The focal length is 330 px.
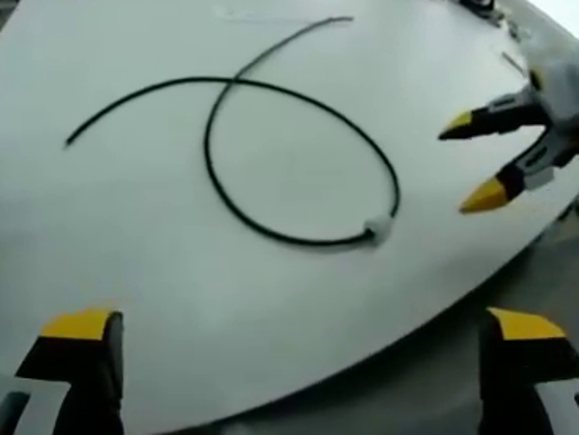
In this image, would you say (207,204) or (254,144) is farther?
(254,144)

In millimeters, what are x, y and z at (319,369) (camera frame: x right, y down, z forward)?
(23, 123, 248)

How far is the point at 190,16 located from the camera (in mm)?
515

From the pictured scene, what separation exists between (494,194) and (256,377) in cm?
26.0

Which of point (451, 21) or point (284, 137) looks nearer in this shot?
point (284, 137)

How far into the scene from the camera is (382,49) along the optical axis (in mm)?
608

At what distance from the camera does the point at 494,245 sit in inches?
14.38

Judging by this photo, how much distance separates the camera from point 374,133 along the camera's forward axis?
433mm

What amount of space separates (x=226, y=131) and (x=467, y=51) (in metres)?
0.801

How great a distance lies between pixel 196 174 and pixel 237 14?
1.354ft

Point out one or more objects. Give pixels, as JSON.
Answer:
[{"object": "small white cable gland", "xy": [377, 232]}]

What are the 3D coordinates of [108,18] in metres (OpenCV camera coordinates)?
(-0.339, -0.348, 0.464)

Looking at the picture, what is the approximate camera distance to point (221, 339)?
0.805 feet

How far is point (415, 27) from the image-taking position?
765 mm

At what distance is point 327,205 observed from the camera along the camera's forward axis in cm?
34.4

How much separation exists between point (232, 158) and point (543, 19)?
2.531 m

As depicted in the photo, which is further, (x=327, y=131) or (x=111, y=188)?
(x=327, y=131)

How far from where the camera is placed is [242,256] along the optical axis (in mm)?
291
